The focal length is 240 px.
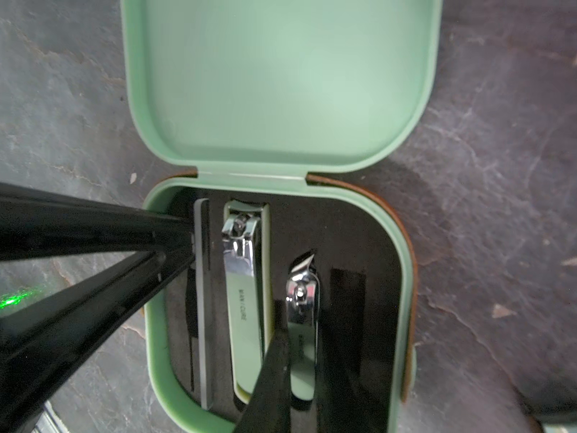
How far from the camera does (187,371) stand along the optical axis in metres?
0.119

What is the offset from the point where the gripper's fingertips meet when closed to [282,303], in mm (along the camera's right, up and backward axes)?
(-9, 17, 0)

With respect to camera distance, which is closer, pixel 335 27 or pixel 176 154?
pixel 335 27

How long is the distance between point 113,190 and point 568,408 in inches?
8.22

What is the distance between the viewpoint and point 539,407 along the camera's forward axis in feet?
0.248

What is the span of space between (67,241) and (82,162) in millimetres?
103

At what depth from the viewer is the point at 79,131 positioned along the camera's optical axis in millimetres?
144

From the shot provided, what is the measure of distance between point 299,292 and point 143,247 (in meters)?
0.056

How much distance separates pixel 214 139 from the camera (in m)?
0.095

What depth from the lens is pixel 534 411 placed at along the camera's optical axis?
0.250 feet

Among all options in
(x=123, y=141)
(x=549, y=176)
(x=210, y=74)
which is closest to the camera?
(x=549, y=176)

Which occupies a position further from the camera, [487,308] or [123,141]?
[123,141]

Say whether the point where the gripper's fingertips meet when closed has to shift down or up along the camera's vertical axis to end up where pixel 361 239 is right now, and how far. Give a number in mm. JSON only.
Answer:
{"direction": "up", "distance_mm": 41}

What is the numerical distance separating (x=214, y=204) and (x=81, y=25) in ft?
0.398

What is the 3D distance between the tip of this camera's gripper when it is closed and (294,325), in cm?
1.3

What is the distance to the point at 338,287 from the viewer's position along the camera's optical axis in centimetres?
8.8

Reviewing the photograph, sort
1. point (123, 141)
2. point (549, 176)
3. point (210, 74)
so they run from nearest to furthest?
point (549, 176), point (210, 74), point (123, 141)

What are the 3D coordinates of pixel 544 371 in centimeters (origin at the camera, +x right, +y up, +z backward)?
(8.3, -4.7, -7.4)

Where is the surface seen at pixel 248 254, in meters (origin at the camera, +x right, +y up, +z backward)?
(-0.014, -0.013, -0.091)

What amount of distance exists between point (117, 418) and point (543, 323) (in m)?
0.238

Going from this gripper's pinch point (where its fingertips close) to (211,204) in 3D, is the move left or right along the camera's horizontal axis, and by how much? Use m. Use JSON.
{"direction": "left", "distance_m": 0.038}

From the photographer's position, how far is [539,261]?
70mm

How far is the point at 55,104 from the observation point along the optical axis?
14.8cm

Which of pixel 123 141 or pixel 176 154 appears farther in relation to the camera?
pixel 123 141

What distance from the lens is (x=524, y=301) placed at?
73mm

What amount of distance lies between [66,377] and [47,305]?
23 mm

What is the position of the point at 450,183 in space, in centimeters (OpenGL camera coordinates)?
(5.4, 1.0, -7.6)
